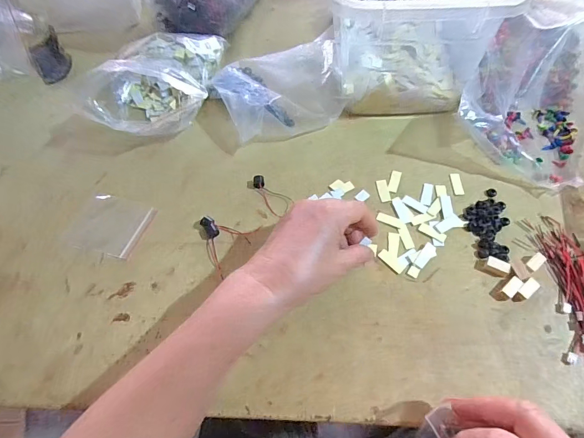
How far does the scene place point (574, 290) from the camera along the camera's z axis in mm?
309

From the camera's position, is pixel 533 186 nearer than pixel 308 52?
Yes

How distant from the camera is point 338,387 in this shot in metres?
0.292

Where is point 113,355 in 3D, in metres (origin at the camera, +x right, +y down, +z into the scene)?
(-0.151, 0.118, 0.322)

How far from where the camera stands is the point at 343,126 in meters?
0.440

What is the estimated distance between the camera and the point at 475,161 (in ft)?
1.286

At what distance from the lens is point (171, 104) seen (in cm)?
46.1

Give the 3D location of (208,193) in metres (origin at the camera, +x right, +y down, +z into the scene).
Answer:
(-0.090, -0.028, 0.399)

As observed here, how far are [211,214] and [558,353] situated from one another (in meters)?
0.350

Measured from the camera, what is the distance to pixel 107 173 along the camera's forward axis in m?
0.435

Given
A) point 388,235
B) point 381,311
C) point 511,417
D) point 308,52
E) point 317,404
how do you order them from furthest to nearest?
point 308,52, point 388,235, point 381,311, point 317,404, point 511,417

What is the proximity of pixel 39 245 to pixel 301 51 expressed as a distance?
0.358 m

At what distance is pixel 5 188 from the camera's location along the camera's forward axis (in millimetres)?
425

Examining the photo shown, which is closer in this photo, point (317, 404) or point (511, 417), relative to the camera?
point (511, 417)

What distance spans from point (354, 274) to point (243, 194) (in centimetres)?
14.9

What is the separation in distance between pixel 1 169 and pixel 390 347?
0.466 m

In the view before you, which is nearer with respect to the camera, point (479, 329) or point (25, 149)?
point (479, 329)

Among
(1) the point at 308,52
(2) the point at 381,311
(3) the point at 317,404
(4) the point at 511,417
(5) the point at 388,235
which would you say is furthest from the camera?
(1) the point at 308,52

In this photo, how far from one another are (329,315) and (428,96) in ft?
0.946

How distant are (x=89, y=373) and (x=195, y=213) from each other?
167mm

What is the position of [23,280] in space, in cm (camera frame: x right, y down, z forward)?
(-25.6, 5.9, 36.8)

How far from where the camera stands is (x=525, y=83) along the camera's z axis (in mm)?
351

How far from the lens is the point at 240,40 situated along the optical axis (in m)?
0.523
